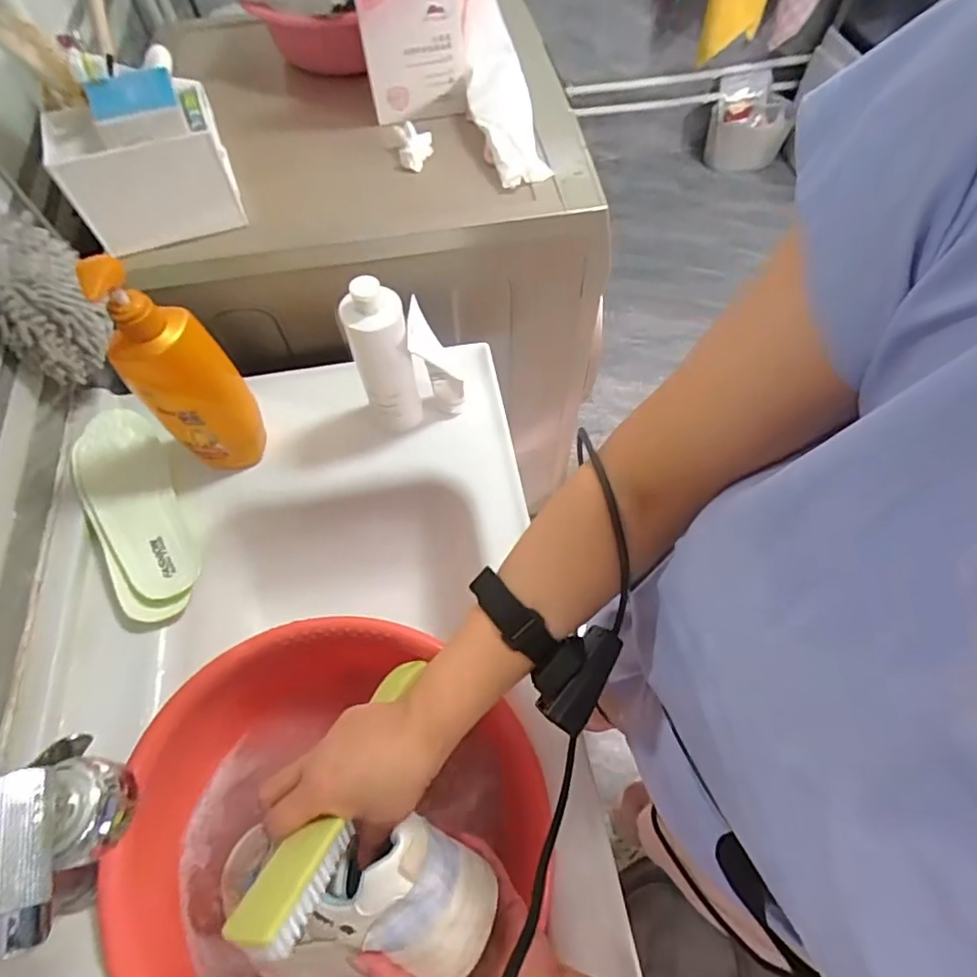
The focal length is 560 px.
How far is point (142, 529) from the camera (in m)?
0.584
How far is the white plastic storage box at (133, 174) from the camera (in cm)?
60.7
